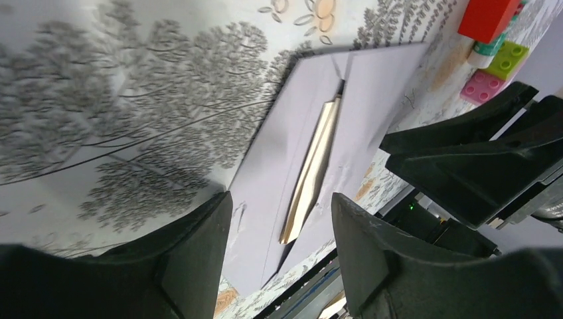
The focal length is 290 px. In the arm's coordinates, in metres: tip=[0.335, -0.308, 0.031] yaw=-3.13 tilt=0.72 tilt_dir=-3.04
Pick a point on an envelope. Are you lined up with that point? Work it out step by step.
Envelope: pixel (376, 70)
Going straight down, the gripper lands at: (256, 177)
Offset right in the image ~ 0.092 m
Offset up in the image ~ 0.034 m
Image right, in the arm's axes = (cos(yaw), sin(yaw)) = (cos(-3.13), sin(-3.13)) = (-1.000, -0.012)
Image up, in the arm's axes = (-sin(yaw), cos(yaw)) = (0.012, -1.000)
Move = offset right * image right + offset up * image up = 0.092 * (-1.000, -0.012) + 0.034 * (0.012, -1.000) = (-0.092, -0.035) m
New position = tip + move = (0.335, -0.308) + (-0.092, -0.035) = (0.243, -0.343) m
Distance to move = sqrt((-0.092)**2 + (-0.035)**2) = 0.098 m
Lined up (within 0.02 m)? 0.098 >= 0.02, so no
